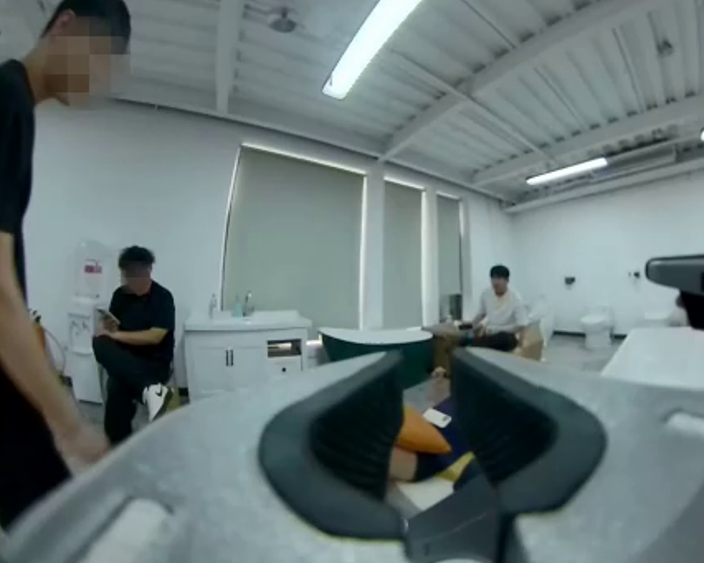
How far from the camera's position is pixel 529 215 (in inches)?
148.48

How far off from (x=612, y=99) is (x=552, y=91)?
74.0cm

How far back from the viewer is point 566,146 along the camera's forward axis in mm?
1980

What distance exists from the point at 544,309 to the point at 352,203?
3.548 metres

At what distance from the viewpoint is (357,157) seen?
9.595ft

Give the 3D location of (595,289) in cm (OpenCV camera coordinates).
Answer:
(379.8, 34.3, 284.1)

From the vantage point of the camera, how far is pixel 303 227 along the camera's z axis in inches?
109.95

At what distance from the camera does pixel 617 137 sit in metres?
1.418

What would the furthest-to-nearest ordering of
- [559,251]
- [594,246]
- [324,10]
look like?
[559,251] → [594,246] → [324,10]

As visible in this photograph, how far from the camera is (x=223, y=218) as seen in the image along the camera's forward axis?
242.2cm

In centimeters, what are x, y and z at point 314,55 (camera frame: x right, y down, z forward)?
(-40.2, -171.3, 149.9)

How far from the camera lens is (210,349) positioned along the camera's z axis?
6.273 feet

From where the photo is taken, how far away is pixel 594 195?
8.733ft

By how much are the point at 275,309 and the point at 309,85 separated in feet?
7.279

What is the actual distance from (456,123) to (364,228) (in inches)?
65.49

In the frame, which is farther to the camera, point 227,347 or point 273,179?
point 273,179

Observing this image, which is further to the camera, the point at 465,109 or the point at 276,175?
the point at 276,175

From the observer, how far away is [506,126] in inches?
71.85

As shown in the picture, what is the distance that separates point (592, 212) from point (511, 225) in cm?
159.0

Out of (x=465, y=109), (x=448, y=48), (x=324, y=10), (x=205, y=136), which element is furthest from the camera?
(x=205, y=136)

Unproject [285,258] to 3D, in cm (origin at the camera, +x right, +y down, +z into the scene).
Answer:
(-71.8, -23.3, 273.2)

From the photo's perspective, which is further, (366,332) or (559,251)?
(559,251)

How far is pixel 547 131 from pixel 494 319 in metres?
2.304
